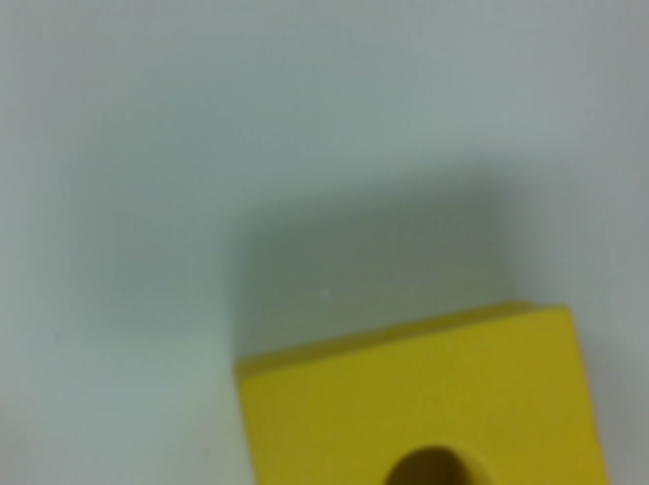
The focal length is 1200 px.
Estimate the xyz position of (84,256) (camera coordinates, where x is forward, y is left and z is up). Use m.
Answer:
(0.200, 0.040, -0.002)

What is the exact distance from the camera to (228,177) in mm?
203

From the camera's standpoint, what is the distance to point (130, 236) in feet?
0.658

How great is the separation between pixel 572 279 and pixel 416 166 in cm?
3.3

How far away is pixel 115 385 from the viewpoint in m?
0.199

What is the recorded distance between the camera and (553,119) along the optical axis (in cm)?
20.9

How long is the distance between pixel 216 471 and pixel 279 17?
0.254 ft

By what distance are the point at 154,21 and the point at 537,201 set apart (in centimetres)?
7.2

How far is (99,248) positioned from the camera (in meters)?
0.200

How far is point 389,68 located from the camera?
0.206 m

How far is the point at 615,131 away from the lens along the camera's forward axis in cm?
21.0

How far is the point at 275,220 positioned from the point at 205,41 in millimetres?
33

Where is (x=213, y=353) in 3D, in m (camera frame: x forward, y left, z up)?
(0.201, 0.019, -0.019)

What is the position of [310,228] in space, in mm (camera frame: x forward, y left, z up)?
(204, 2, 2)

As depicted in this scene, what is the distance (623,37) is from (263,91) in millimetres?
62

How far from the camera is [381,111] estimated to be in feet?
0.676

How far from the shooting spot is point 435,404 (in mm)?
175
